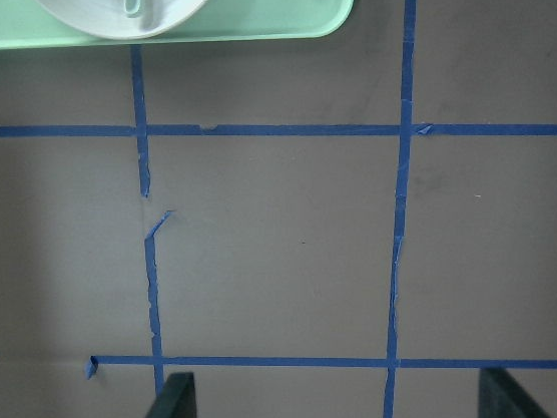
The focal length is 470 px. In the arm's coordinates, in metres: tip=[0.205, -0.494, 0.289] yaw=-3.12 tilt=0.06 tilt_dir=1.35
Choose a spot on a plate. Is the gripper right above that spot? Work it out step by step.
Plate: at (77, 1)
Where the gripper would land: (319, 222)
Offset right in the image ≈ -0.206 m
Offset up in the image ≈ 0.201 m
Image right, in the arm's axes = (cos(yaw), sin(yaw)) = (cos(-3.12), sin(-3.12)) = (-1.000, -0.022)
Image up, in the arm's axes = (-sin(yaw), cos(yaw)) = (0.022, -1.000)
Move = offset right × image right + offset up × image up = -0.206 × (-1.000, -0.022) + 0.201 × (0.022, -1.000) = (0.210, -0.196) m
Goal = tip + move = (0.205, -0.494) + (0.210, -0.196) = (0.415, -0.690) m
Distance to move = √(0.210² + (-0.196)²) = 0.287 m
Lined up (within 0.02 m)? 0.287 ≥ 0.02, so no
